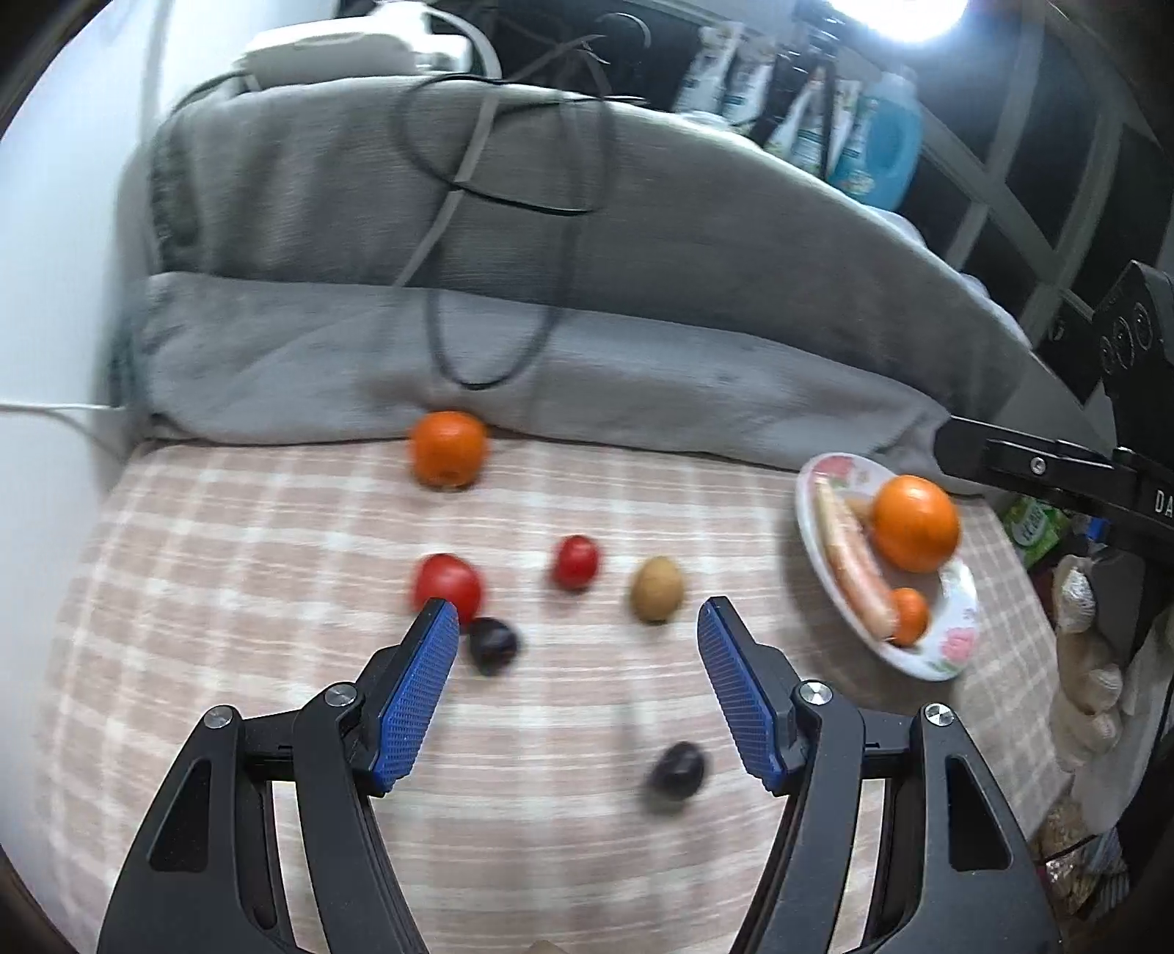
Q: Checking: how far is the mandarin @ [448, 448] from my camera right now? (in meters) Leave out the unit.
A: 0.216
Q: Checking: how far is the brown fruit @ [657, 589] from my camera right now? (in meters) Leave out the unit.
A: 0.199
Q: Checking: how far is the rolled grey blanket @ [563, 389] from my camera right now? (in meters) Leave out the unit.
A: 0.252
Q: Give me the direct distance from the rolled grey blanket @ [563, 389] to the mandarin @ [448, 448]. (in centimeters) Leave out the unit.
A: 7.5
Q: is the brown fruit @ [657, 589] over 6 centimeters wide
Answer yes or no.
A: no
